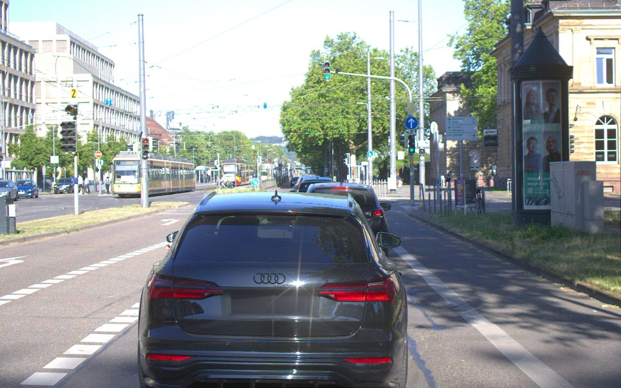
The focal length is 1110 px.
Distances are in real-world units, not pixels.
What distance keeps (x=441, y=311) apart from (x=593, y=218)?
12.5 metres

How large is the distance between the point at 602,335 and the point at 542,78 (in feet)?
62.0

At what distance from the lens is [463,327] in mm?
11997

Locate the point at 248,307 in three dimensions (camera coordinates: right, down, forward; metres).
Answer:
(-0.37, 0.73, 6.90)

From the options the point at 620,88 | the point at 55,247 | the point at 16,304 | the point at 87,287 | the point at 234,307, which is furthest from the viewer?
the point at 620,88

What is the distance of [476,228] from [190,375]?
22.8 metres

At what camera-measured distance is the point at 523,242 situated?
23.3 meters

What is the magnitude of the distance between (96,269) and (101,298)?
4.21 m

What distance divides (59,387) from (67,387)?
58mm

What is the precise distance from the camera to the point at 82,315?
12369 mm

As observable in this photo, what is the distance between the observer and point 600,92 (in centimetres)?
6272

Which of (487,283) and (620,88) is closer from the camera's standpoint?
(487,283)

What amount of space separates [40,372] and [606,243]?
1546 cm

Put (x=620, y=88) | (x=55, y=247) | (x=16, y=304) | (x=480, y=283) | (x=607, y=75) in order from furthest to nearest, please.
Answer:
(x=607, y=75) → (x=620, y=88) → (x=55, y=247) → (x=480, y=283) → (x=16, y=304)

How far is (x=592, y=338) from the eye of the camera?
10.9 m

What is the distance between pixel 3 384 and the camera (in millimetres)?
8199

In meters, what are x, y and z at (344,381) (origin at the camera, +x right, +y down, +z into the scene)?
(0.22, 1.17, 6.81)

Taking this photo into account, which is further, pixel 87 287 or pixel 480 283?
pixel 480 283

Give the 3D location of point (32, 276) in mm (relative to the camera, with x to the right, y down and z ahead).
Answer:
(-4168, 1301, 16746)

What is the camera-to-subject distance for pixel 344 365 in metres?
6.81

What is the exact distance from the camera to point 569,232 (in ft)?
79.0

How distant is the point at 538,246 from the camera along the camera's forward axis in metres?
22.5
